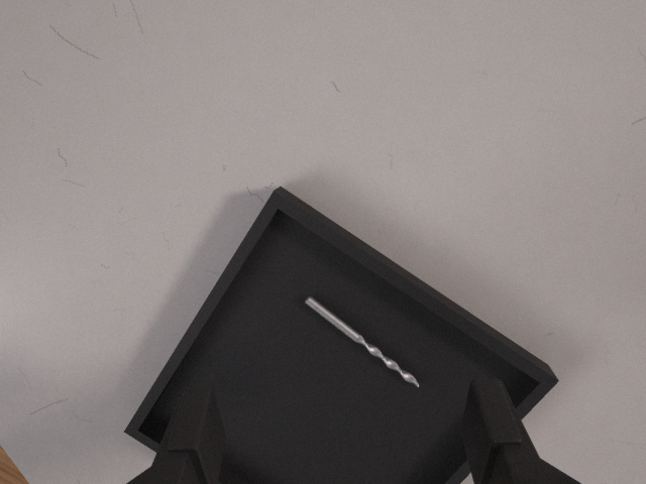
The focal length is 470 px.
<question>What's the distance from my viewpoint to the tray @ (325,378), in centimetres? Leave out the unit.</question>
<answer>18.0</answer>
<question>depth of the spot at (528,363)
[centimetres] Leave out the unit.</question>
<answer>16.0</answer>
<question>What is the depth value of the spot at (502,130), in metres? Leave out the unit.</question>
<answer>0.152</answer>
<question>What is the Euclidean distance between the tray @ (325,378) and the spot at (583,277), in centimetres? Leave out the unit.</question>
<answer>9.9</answer>
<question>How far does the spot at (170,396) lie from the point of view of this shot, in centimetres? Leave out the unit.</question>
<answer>19.1</answer>
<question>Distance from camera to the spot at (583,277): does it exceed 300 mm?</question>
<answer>no</answer>
